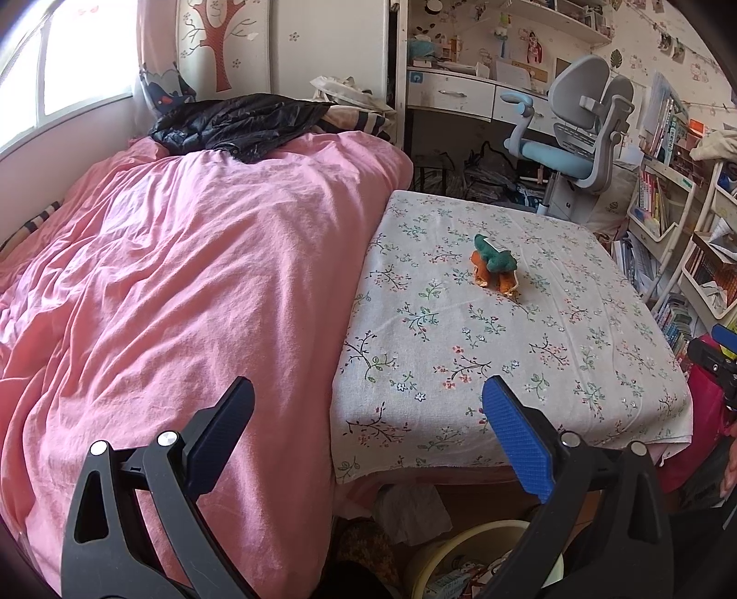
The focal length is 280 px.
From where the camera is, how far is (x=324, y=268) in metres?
0.311

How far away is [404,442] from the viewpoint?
22.6 cm

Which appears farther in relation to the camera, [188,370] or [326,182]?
[326,182]

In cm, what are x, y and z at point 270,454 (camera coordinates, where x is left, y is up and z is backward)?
(6.8, -10.9, -17.1)

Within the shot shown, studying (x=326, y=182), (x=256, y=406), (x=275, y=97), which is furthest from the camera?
(x=275, y=97)

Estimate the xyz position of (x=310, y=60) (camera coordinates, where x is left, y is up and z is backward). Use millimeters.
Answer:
(263, 1122, -962)

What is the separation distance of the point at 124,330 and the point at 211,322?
0.366ft

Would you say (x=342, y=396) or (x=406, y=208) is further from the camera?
(x=406, y=208)

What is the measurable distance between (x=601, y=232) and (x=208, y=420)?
1.407 m

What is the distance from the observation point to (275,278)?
0.902ft

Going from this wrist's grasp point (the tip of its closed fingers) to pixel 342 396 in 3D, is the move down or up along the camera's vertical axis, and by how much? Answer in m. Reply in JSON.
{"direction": "down", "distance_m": 0.047}

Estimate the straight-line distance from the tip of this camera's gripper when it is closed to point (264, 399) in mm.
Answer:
107

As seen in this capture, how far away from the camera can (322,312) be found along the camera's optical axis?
0.908 feet

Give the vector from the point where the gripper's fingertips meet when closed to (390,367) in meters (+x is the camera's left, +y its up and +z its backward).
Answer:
(-0.022, -0.026, -0.120)

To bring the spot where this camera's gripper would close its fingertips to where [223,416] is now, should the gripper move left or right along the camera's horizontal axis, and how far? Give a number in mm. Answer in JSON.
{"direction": "left", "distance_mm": 48}

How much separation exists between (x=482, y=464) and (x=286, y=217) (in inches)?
14.13

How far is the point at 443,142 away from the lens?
159.7 centimetres

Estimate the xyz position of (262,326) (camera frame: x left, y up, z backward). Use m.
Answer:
(0.090, -0.023, -0.233)

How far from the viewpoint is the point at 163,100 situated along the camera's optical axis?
30.11 inches

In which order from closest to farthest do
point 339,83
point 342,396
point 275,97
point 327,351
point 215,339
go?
point 215,339
point 342,396
point 327,351
point 275,97
point 339,83

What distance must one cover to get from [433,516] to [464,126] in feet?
6.353

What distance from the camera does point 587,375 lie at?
0.237 meters

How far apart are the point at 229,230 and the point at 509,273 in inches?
14.02

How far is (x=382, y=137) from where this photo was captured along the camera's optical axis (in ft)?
3.022

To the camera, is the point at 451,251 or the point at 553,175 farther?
the point at 553,175

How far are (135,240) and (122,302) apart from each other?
9.68 inches

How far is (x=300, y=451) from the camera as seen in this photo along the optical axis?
19.2 centimetres
